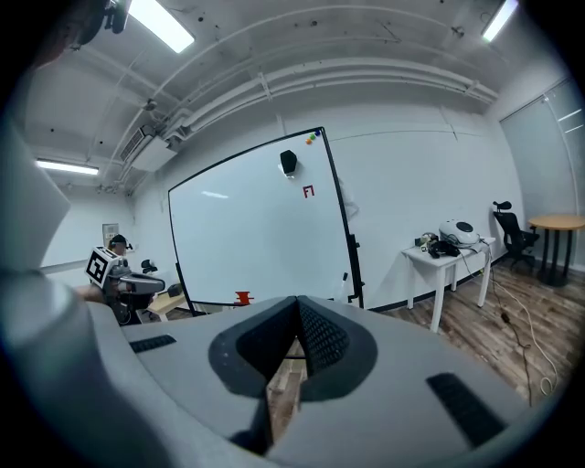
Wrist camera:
Q1. depth from camera for the spot at pixel (250, 218)
Measure in feet.
A1. The camera is 2.4 ft from the spot at pixel (250, 218).

Q2. Distance from camera: which is greater, the spot at pixel (369, 218) or the spot at pixel (261, 249)?
A2. The spot at pixel (369, 218) is the farther one.

Q3. Is the spot at pixel (287, 125) nearer the camera than the spot at pixel (303, 246), or is it the reverse?
A3. The spot at pixel (303, 246), by the look of it.

Q4. Find the distance between the spot at pixel (407, 227) and the camera. Measure in feet.
A4. Depth: 4.4 ft.

